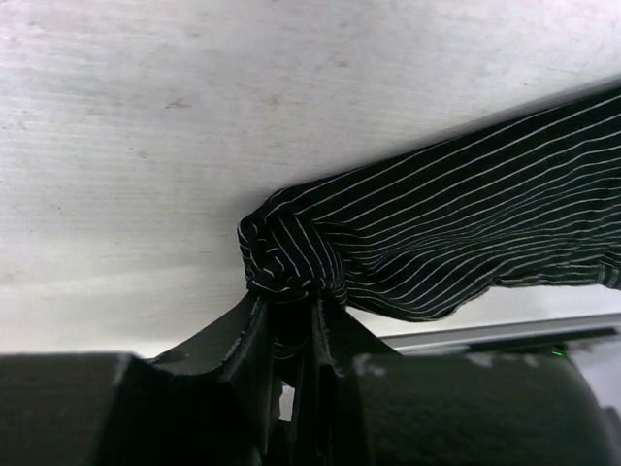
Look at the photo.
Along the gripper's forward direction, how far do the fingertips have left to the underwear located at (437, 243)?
Approx. 16 millimeters.

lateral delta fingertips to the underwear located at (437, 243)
Roughly 57 millimeters right.

